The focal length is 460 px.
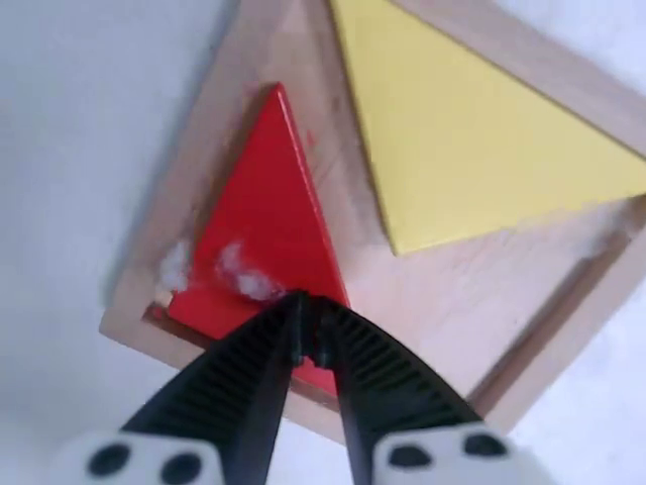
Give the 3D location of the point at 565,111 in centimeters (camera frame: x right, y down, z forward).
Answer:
(6.3, -3.2, 11.7)

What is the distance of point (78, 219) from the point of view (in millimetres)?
133

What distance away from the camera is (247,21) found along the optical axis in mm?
115

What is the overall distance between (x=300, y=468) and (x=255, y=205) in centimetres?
10.0

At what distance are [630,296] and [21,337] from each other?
188mm

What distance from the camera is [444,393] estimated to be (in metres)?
0.090

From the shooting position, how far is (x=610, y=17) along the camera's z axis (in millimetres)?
116

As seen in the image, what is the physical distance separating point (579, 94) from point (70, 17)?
129 millimetres

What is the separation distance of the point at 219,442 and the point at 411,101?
0.089 meters

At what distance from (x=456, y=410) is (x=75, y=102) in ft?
0.388

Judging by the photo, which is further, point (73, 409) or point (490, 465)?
point (73, 409)

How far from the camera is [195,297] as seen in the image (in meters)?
0.142

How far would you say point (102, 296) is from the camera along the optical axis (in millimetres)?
143

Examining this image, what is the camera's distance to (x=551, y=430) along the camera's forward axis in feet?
0.520

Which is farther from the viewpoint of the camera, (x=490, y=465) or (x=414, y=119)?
(x=414, y=119)

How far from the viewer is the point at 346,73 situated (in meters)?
0.119

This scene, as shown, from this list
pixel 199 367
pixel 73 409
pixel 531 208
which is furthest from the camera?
pixel 73 409

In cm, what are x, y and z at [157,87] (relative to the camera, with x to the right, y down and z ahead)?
(-4.2, -3.9, 12.0)

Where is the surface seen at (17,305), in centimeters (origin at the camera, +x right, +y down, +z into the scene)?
(-9.4, 2.2, 14.4)

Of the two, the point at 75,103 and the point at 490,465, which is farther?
the point at 75,103

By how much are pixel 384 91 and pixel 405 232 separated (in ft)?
0.126

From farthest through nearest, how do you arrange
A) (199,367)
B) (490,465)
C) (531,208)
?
(531,208) > (199,367) > (490,465)

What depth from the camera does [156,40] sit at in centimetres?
11.7
